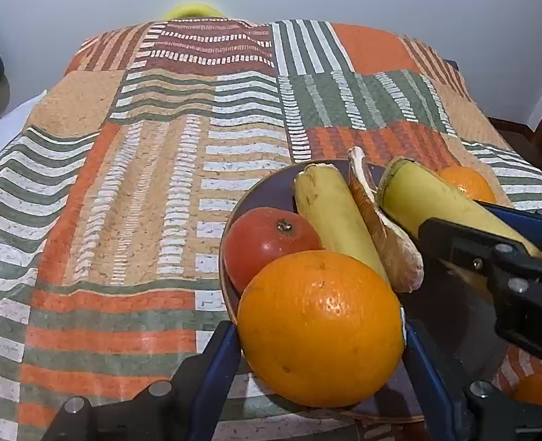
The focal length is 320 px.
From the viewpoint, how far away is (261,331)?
0.100 m

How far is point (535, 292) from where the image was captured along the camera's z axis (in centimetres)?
6.4

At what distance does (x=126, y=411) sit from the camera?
2.70 inches

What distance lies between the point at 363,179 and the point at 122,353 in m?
0.172

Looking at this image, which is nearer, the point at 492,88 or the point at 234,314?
the point at 234,314

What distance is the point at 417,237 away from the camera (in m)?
0.147

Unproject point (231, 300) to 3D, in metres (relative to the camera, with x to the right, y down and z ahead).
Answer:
(-0.020, 0.039, 0.154)

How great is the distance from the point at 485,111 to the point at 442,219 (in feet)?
6.429

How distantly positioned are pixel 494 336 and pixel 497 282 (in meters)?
0.108

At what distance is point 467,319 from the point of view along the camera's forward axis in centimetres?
16.1

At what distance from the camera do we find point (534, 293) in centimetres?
6.3

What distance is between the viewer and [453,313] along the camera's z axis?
16.5 cm

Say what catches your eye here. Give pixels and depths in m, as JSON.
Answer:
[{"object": "peel strip", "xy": [386, 233], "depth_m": 0.157}, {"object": "dark plate", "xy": [450, 341], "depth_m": 0.152}, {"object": "tomato", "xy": [268, 241], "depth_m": 0.141}]

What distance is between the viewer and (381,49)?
16.75 inches

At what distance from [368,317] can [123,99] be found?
1.142 feet

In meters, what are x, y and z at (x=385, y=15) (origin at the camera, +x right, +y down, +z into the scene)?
(0.442, -0.896, 1.080)

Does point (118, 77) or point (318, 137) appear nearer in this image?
point (318, 137)
